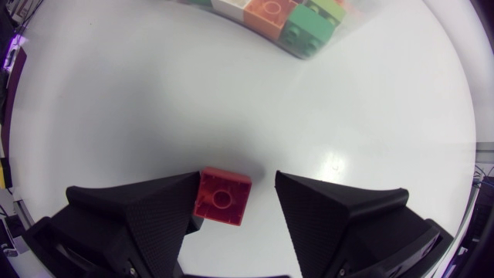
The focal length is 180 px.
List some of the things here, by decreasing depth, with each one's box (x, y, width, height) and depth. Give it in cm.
1. red toy brick: [194, 167, 58, 58], 10.8 cm
2. orange toy brick: [244, 0, 54, 40], 10.4 cm
3. green toy brick: [279, 5, 56, 53], 9.8 cm
4. green toy brick: [306, 0, 40, 25], 9.6 cm
5. clear plastic container: [176, 0, 215, 59], 9.6 cm

